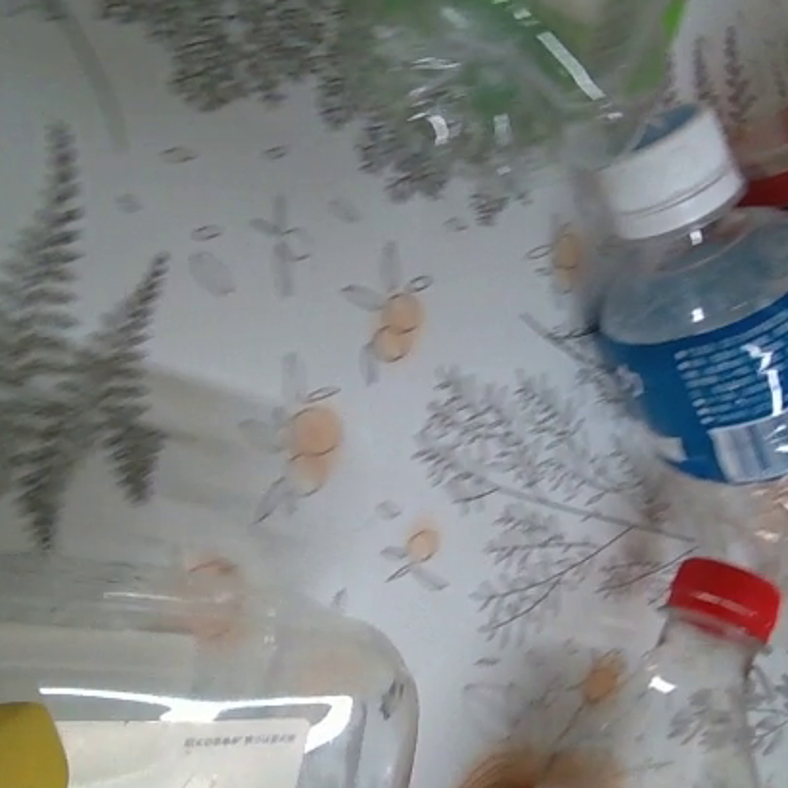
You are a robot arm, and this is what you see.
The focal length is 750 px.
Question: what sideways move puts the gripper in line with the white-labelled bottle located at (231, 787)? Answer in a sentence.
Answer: The lateral move that lines the hand up with the white-labelled bottle located at (231, 787) is 42mm left.

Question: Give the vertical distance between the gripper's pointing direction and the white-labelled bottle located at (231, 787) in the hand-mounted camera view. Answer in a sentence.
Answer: Measured in the wrist cam image, the white-labelled bottle located at (231, 787)'s vertical distance from the end effector's aim line is 67mm down.

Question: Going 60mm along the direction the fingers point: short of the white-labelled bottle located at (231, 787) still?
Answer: no

